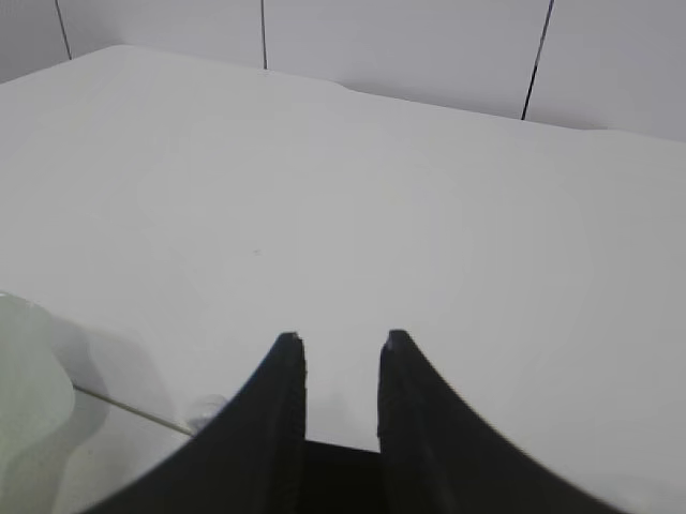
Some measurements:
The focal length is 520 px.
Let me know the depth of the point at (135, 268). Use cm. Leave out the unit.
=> 42.7
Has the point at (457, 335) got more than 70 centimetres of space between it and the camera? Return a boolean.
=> False
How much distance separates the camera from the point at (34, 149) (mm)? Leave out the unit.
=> 593
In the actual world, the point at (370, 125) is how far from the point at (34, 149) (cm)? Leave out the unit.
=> 38.9
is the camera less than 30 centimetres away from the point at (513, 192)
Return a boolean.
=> False
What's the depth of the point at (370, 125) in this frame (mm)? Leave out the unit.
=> 670
